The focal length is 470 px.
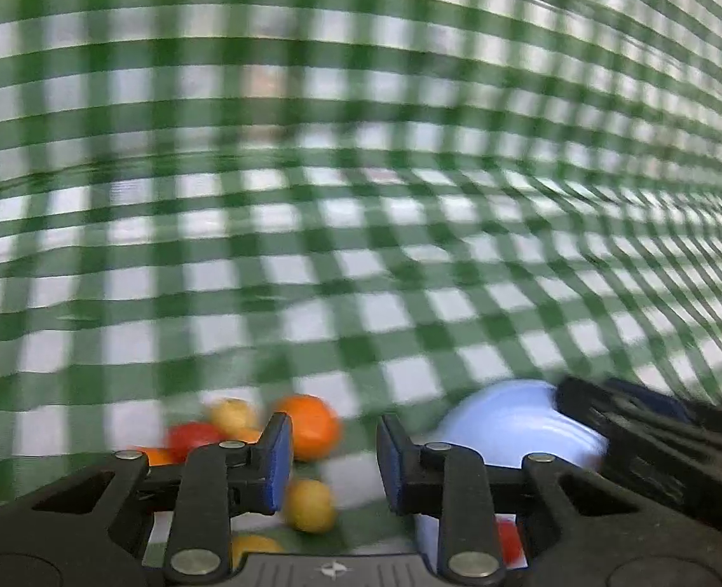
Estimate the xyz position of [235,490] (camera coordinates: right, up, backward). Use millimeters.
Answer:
(-27, -42, -93)

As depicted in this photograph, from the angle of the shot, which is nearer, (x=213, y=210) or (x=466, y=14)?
(x=213, y=210)

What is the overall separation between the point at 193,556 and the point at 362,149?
0.47 m

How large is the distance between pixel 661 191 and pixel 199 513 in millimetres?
837

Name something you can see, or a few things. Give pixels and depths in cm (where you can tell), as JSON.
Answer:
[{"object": "light blue bowl", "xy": [522, 427], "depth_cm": 30.2}, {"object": "red fruit", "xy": [193, 437]}]

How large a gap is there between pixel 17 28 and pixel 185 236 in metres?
0.24

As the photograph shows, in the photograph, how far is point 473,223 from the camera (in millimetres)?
456

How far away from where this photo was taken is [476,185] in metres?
0.50

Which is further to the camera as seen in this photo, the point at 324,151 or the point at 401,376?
the point at 324,151

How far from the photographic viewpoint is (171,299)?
1.030ft

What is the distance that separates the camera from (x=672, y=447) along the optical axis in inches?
4.68

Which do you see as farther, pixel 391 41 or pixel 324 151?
pixel 324 151

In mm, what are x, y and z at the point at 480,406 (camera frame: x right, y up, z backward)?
(77, -71, -289)

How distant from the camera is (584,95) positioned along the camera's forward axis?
20.62 inches

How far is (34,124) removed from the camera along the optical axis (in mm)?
324

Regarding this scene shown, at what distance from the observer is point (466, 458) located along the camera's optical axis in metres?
0.10

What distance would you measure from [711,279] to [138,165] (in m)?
0.73

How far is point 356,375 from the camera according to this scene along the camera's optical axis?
0.31 m
